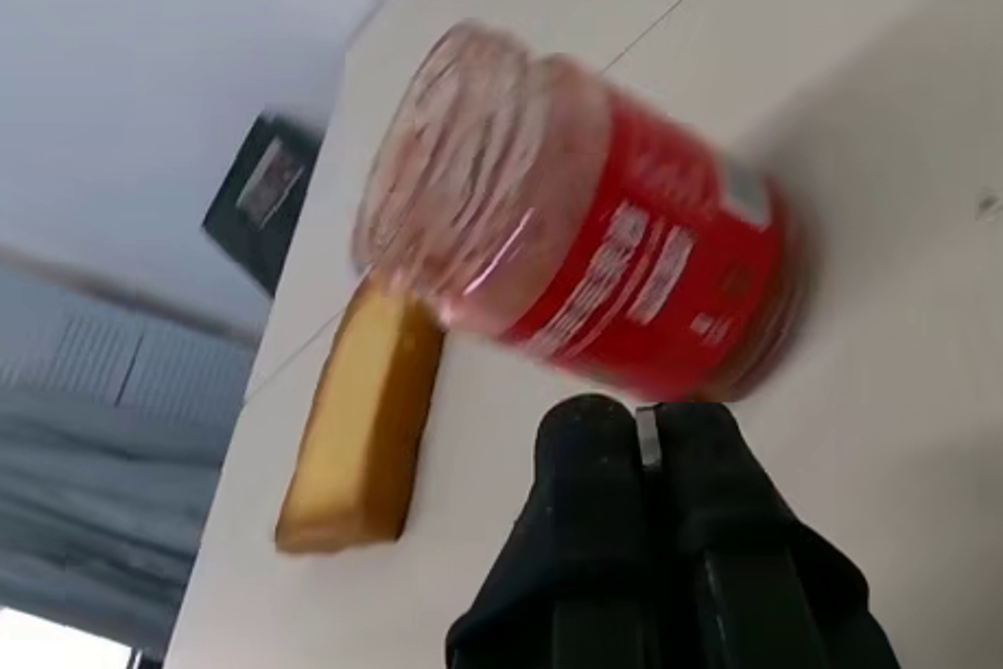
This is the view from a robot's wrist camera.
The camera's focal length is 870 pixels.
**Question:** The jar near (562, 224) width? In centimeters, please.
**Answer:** I'd put it at 5.2 cm.

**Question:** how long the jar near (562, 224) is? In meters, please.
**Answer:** It's 0.093 m long.

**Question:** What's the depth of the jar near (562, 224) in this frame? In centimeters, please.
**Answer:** The camera is 15.2 cm from the jar near (562, 224).

